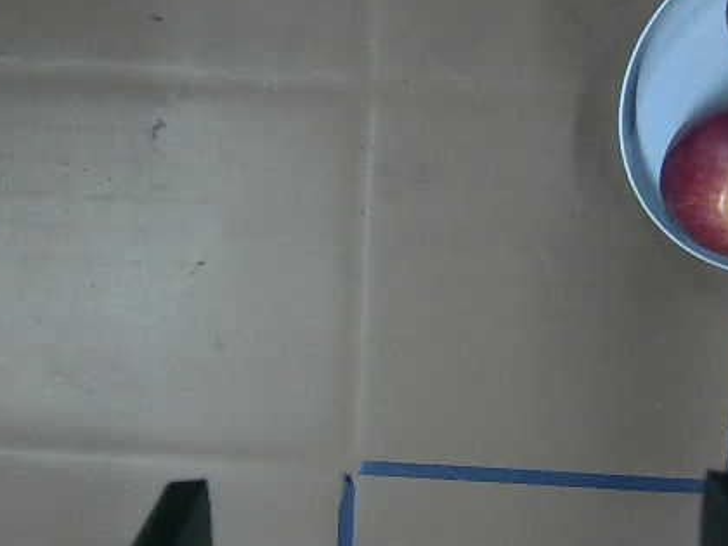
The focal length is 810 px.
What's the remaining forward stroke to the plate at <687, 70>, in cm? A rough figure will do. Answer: 29 cm
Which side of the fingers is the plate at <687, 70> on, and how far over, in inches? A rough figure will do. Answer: 6 in to the right
